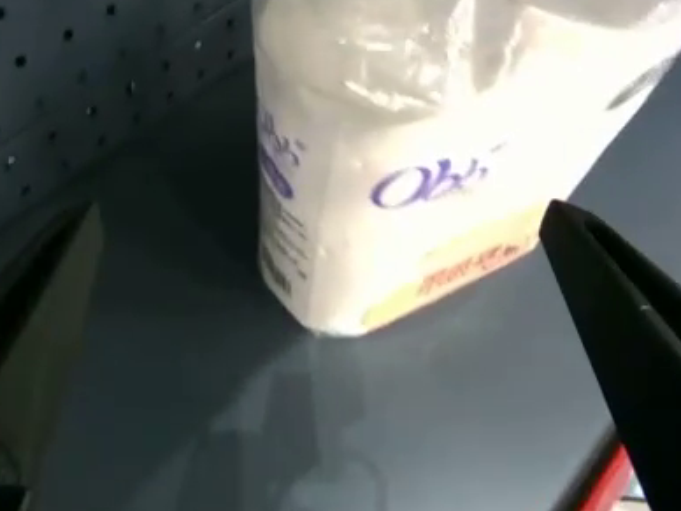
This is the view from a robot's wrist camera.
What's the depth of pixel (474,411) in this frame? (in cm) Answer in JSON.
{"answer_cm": 28}
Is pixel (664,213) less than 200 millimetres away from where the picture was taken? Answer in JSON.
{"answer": false}
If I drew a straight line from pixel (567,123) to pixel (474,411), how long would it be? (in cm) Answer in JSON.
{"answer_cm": 14}
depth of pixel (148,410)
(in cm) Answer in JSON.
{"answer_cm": 26}
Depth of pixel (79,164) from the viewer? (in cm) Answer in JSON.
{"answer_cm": 31}
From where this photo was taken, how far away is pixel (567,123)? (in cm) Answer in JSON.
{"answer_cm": 21}
